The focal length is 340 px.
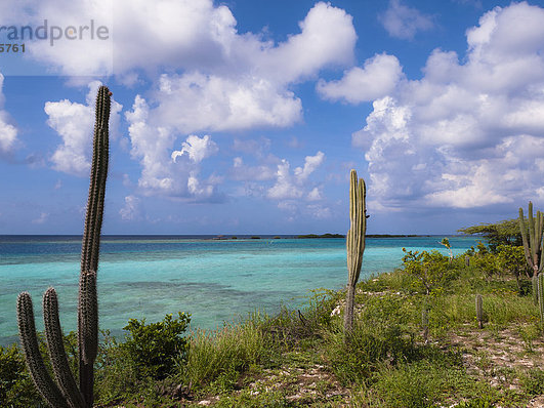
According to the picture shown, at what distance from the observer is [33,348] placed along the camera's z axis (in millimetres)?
3594

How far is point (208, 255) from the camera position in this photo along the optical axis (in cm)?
4726

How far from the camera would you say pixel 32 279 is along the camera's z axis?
24.1m

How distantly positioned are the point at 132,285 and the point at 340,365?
18.5 m

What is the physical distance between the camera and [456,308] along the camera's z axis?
9.58m

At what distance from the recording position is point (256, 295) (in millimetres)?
17561

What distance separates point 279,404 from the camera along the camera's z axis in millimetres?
4527

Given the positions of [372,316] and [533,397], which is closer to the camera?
[533,397]

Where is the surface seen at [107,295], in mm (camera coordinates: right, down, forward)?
(-8613, 4801, 17606)

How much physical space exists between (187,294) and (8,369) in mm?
13666

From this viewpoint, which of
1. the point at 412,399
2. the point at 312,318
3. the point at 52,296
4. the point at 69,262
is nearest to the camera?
the point at 52,296

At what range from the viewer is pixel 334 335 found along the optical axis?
623cm

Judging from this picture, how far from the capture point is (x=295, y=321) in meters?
8.26

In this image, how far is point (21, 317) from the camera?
141 inches

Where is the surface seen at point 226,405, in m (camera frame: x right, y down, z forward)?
(-0.60, 2.68, 4.52)

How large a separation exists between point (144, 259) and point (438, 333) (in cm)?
3734

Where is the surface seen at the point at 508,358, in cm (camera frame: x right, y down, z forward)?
(429, 280, 627)

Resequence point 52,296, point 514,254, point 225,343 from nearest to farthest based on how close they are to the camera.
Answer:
point 52,296, point 225,343, point 514,254

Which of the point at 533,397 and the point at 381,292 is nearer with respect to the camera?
the point at 533,397

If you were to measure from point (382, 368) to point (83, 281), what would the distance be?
15.0 feet

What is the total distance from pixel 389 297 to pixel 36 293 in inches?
745

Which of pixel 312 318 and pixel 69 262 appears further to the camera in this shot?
pixel 69 262

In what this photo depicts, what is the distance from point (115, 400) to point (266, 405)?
2.48 metres
